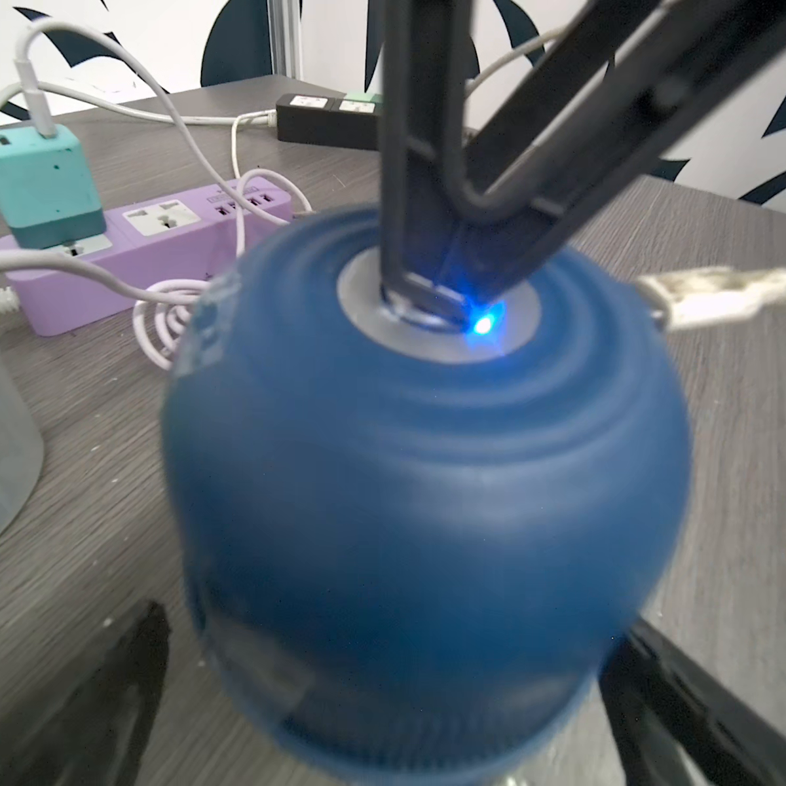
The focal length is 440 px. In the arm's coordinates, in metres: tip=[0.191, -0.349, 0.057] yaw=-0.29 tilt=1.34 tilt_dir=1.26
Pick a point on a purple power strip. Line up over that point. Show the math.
Purple power strip: pixel (149, 237)
Going straight down, the gripper lands at: (359, 696)
Gap right in the image ≈ -0.117 m
Gap up in the image ≈ 0.184 m
Image right, in the arm's axes = (cos(yaw), sin(yaw)) = (cos(-0.29), sin(-0.29)) = (0.958, -0.286)
Image up, in the arm's axes = (-sin(yaw), cos(yaw)) = (0.286, 0.958)
Move = gap right × image right + gap up × image up = -0.117 × (0.958, -0.286) + 0.184 × (0.286, 0.958) = (-0.059, 0.210) m
Goal = tip + move = (0.191, -0.349) + (-0.059, 0.210) = (0.132, -0.139) m
Distance to move = √((-0.059)² + 0.210²) = 0.218 m
Lined up before the move (within 0.02 m)? 0.218 ≥ 0.02, so no
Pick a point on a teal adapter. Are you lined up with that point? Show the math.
Teal adapter: pixel (38, 185)
Going straight down, the gripper lands at: (359, 696)
Gap right in the image ≈ -0.155 m
Gap up in the image ≈ 0.169 m
Image right, in the arm's axes = (cos(yaw), sin(yaw)) = (cos(-0.29), sin(-0.29)) = (0.958, -0.286)
Image up, in the arm's axes = (-sin(yaw), cos(yaw)) = (0.286, 0.958)
Move = gap right × image right + gap up × image up = -0.155 × (0.958, -0.286) + 0.169 × (0.286, 0.958) = (-0.100, 0.206) m
Goal = tip + move = (0.191, -0.349) + (-0.100, 0.206) = (0.091, -0.143) m
Distance to move = √((-0.100)² + 0.206²) = 0.229 m
Lined up (within 0.02 m)? 0.229 ≥ 0.02, so no
